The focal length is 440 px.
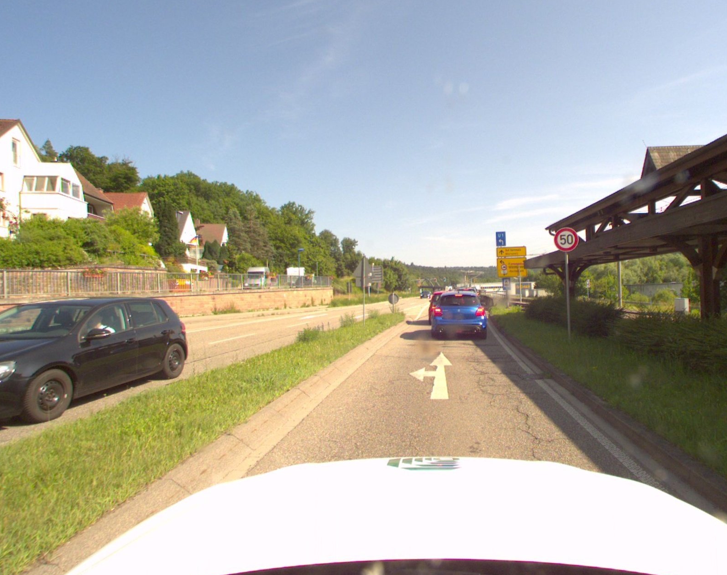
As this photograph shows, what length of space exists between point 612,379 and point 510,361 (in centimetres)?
306

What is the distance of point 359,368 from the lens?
8641 millimetres

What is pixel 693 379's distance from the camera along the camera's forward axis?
225 inches

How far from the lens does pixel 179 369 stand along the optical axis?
8500mm

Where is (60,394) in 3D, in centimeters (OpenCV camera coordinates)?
(-369, 131, 602)

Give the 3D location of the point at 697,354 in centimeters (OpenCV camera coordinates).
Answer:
(532, 105, 644)

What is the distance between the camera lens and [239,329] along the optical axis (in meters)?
18.1

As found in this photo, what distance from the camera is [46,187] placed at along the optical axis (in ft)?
124

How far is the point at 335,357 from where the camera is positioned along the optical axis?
29.4 ft

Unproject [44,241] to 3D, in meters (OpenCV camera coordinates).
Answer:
(-16.66, -2.39, 25.94)

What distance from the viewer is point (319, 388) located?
676 cm

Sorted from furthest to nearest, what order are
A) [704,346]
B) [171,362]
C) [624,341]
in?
[624,341]
[171,362]
[704,346]

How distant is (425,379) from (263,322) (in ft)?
52.0

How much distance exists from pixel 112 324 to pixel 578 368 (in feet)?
24.1

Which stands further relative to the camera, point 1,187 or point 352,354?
point 1,187

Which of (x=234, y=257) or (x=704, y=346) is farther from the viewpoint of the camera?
(x=234, y=257)

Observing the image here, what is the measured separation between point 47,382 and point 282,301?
94.8ft

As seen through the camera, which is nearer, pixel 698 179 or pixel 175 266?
pixel 698 179

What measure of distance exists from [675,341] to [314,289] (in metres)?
35.8

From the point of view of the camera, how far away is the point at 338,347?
402 inches

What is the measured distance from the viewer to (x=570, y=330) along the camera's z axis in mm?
12464

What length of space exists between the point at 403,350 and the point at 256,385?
5.21 m

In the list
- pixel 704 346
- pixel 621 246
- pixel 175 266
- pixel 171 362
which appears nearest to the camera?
pixel 704 346
